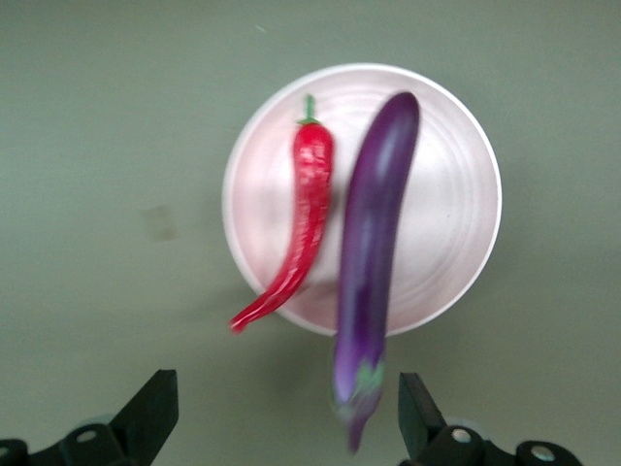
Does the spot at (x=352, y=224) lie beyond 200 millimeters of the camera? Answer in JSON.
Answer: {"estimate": true}
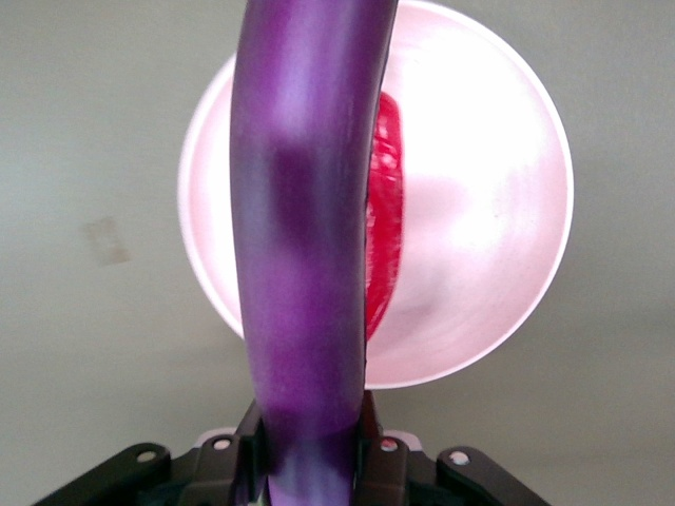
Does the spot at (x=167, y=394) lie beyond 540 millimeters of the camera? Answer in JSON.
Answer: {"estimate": false}
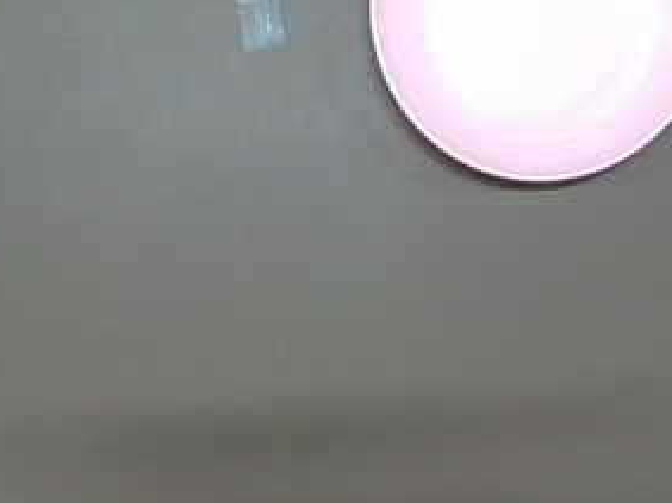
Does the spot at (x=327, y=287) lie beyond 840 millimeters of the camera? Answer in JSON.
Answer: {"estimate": false}
